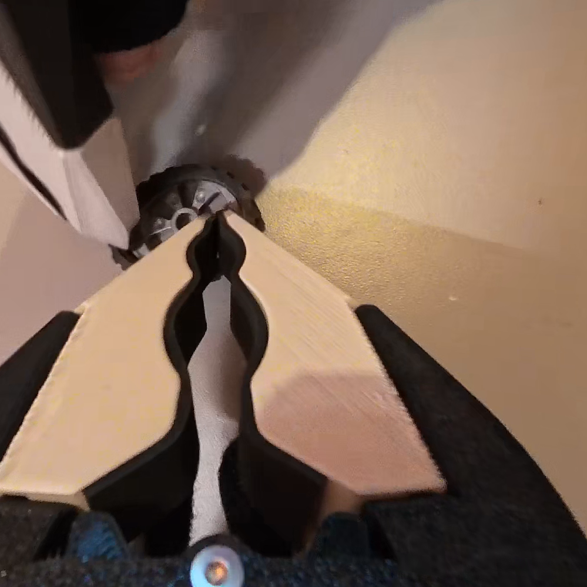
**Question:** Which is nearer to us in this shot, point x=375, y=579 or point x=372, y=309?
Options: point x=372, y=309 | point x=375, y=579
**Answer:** point x=375, y=579

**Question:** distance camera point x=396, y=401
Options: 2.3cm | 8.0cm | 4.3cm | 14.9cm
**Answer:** 8.0cm

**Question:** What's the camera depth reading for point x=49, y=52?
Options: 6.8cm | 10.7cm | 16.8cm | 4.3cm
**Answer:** 6.8cm

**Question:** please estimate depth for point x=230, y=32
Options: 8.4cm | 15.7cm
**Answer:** 15.7cm

